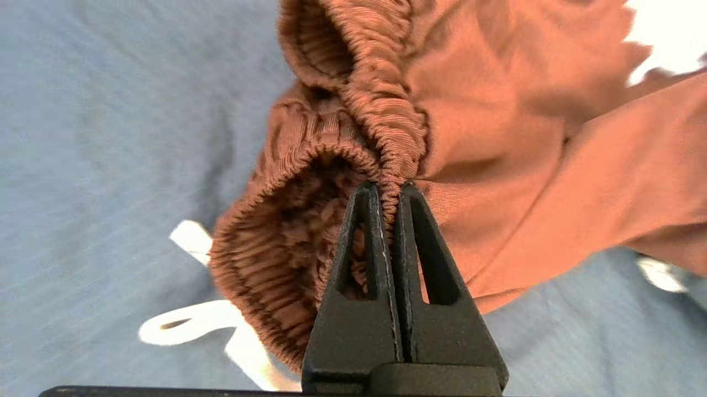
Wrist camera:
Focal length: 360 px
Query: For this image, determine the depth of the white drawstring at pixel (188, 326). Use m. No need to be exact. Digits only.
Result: 0.17
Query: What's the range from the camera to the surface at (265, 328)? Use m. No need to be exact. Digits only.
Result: 0.15
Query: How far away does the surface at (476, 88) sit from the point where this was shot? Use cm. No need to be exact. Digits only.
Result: 17
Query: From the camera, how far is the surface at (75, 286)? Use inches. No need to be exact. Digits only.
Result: 6
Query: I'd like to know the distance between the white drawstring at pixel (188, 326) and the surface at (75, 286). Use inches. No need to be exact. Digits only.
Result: 2
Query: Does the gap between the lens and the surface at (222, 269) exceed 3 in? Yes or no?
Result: Yes.
